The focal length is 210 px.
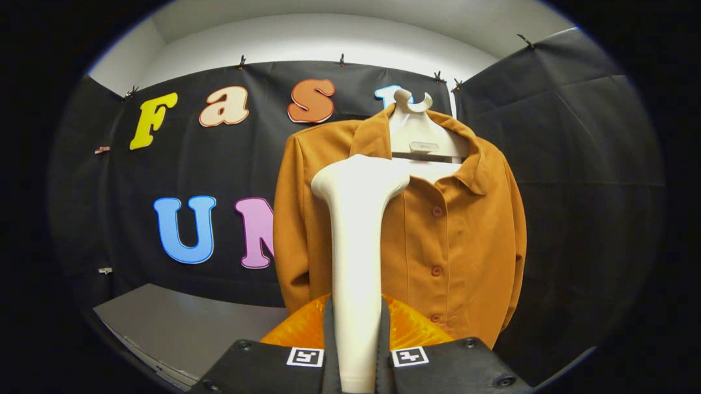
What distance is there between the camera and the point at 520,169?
62.7 centimetres

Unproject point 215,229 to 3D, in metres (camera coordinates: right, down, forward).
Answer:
(-0.528, 0.140, 0.706)

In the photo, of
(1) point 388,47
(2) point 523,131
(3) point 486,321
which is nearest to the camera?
(3) point 486,321

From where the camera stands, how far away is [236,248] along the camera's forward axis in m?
0.72

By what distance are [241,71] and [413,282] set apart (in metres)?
1.13

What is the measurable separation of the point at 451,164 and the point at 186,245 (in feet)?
3.10

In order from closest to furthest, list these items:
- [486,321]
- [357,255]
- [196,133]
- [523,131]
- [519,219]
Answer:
[357,255], [486,321], [519,219], [523,131], [196,133]

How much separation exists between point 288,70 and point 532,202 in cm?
119.7

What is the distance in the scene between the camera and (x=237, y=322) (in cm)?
31.1

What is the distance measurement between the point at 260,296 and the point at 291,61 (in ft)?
3.99

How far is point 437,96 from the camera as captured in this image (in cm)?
100.0

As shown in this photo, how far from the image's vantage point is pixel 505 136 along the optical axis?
703 millimetres

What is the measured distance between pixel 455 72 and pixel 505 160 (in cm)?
120.0

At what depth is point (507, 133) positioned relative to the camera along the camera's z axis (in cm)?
68.5

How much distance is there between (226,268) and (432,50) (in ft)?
6.01

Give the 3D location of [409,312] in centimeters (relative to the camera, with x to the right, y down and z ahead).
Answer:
(3.3, 7.4, 10.0)

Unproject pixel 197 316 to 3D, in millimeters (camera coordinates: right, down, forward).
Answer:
(-331, 288, 292)

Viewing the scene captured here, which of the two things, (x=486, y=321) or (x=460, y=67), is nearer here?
(x=486, y=321)

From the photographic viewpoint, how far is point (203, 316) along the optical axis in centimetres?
29.9

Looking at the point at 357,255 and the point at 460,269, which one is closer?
the point at 357,255

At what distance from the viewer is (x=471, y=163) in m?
0.29

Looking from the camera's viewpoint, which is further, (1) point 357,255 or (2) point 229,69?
(2) point 229,69

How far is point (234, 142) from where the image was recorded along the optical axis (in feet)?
2.43
